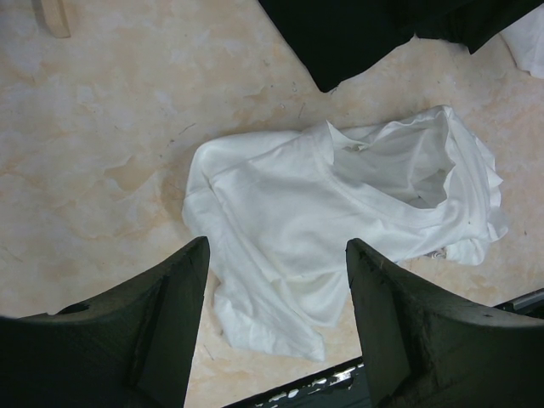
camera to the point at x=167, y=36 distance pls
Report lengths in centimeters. around 31.6cm
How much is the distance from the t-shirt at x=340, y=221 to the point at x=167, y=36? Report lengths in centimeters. around 24.1cm
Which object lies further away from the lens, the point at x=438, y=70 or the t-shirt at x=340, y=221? the point at x=438, y=70
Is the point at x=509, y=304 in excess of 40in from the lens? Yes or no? no
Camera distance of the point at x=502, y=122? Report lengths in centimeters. around 45.2cm
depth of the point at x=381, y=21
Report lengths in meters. around 0.366m
